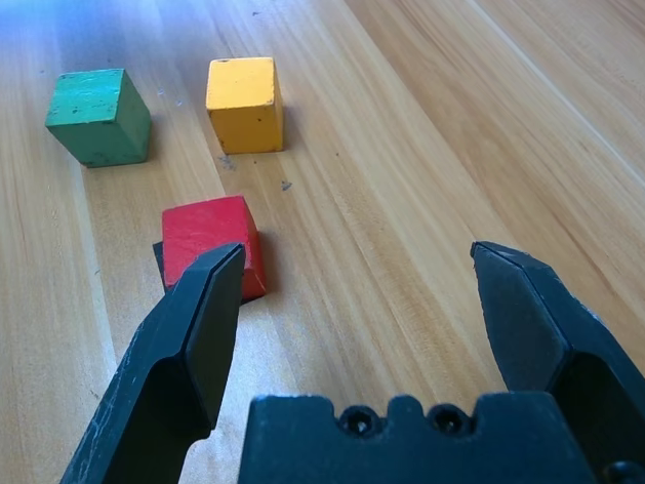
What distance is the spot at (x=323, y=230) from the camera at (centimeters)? 23.4 cm
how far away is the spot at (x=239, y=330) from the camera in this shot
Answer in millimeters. 209 mm
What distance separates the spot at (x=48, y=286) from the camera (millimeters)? 222 mm
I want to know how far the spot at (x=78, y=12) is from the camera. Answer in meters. 0.329 m
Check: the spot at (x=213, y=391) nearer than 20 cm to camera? Yes
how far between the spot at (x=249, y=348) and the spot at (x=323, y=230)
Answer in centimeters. 7.7 cm
